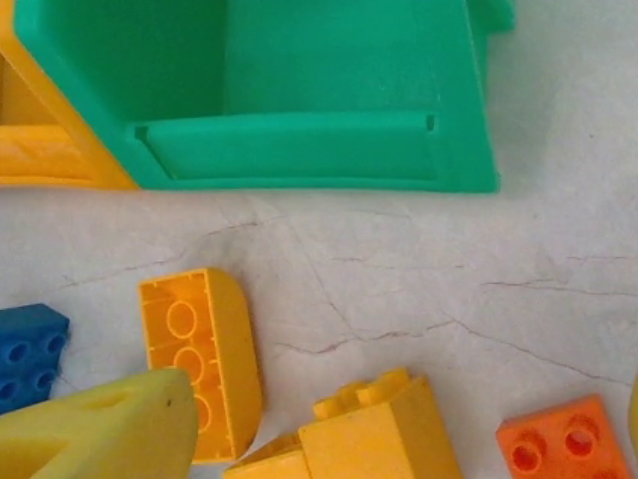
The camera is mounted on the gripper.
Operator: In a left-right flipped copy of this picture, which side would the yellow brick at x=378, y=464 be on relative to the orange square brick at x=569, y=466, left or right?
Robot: Right
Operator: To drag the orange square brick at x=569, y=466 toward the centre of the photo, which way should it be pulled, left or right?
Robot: Left
